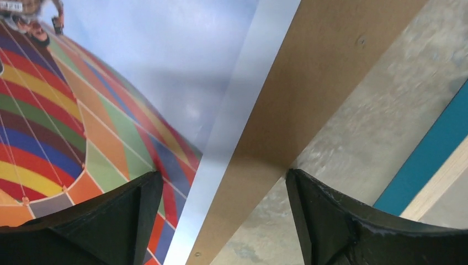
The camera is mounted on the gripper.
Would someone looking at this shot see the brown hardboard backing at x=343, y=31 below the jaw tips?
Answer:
No.
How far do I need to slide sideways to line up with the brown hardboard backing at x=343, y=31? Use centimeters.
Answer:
The lateral offset of the brown hardboard backing at x=343, y=31 from the gripper fingertips is 5.8 cm right.
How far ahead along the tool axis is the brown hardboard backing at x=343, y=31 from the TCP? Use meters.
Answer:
The gripper's remaining advance to be level with the brown hardboard backing at x=343, y=31 is 0.030 m.
